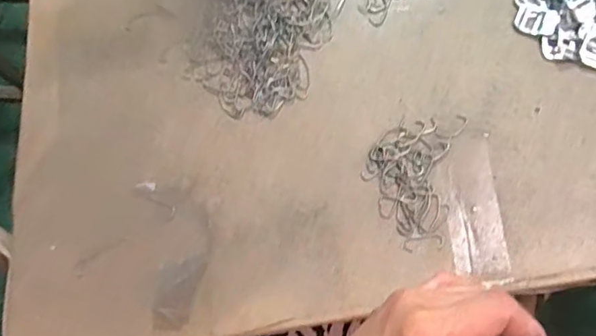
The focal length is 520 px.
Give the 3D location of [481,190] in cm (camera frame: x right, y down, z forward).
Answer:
(15.8, 1.9, 43.1)

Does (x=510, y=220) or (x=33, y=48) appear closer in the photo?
(x=510, y=220)

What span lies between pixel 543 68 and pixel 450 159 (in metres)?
0.127

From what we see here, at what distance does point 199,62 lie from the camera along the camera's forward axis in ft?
1.685

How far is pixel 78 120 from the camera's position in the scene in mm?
510

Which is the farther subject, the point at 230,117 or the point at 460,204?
the point at 230,117

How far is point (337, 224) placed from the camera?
0.446m

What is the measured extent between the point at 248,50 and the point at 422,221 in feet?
0.753

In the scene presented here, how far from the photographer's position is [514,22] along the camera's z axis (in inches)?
18.47

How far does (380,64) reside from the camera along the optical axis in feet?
1.580

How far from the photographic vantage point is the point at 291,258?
1.456 feet

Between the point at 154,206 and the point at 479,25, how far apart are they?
34.1 centimetres

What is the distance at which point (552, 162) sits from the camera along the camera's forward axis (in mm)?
429

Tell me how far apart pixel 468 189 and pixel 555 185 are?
0.074m

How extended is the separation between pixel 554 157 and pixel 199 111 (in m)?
0.323

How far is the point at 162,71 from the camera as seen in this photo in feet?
1.699

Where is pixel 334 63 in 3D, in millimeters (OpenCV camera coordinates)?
(36, -99, 489)

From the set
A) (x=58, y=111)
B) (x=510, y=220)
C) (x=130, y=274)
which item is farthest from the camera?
(x=58, y=111)

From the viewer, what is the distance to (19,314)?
46.6cm

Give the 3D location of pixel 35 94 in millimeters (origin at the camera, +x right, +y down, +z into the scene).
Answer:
(-243, -71, 523)

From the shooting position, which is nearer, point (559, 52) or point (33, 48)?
point (559, 52)

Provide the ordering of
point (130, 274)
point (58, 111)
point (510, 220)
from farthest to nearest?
point (58, 111)
point (130, 274)
point (510, 220)

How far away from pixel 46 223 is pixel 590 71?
0.504 m
